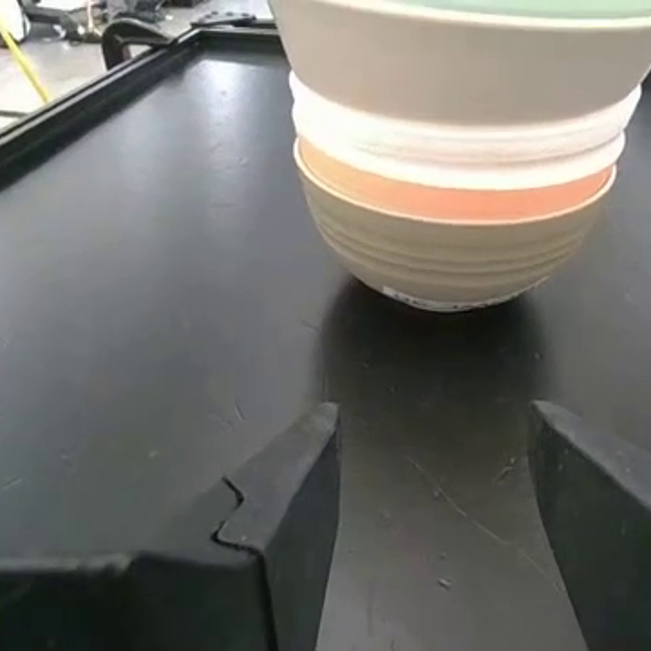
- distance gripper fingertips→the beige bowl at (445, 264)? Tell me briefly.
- The gap between the jaw tips and the beige bowl at (445, 264) is about 143 millimetres.
